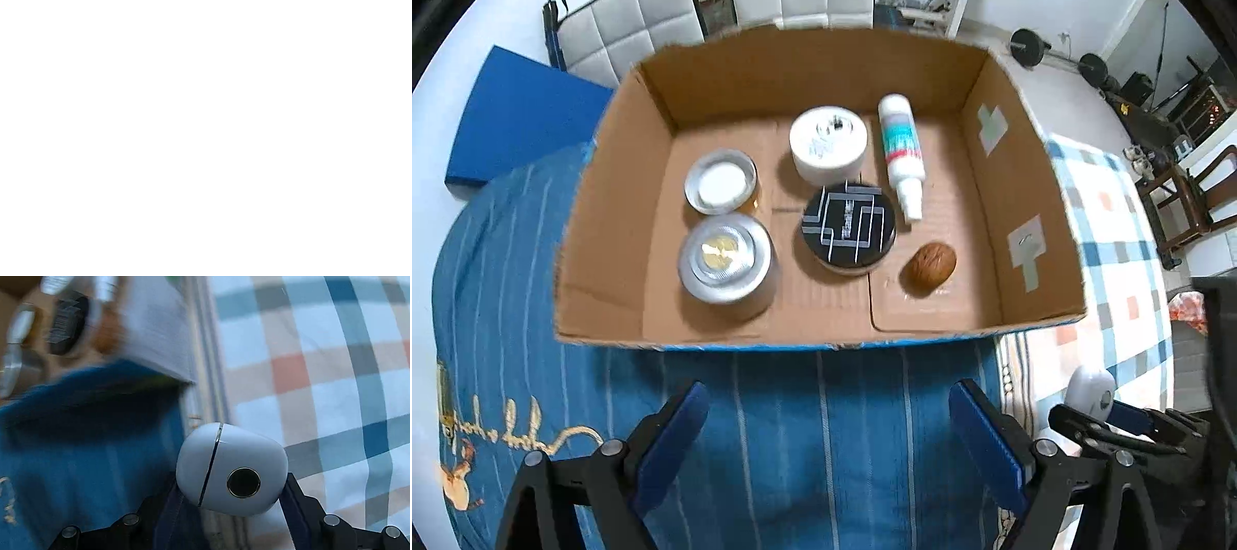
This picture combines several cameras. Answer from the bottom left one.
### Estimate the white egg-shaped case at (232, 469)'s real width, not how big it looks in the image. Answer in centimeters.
5.3 centimeters.

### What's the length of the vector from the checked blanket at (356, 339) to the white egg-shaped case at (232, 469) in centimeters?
15.3 centimeters.

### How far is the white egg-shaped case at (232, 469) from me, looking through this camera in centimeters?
9.6 centimeters.

